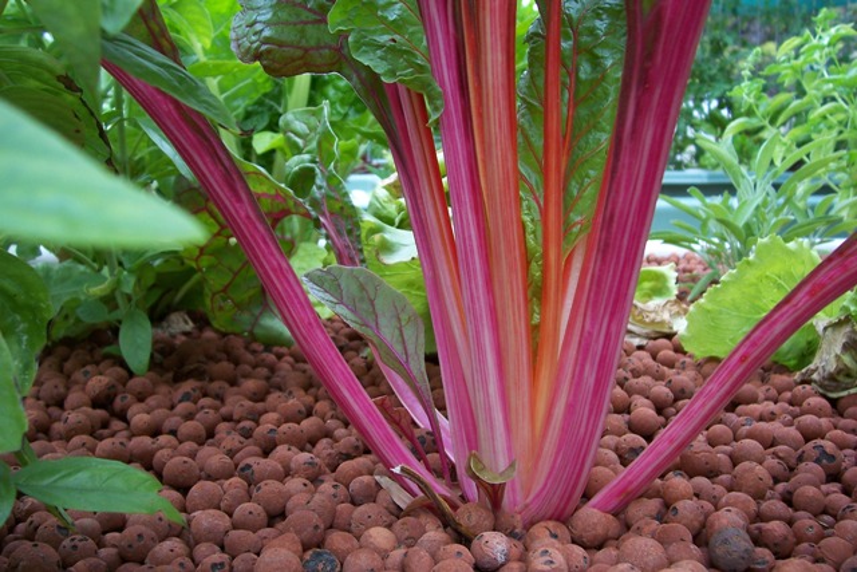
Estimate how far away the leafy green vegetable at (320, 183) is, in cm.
48.0
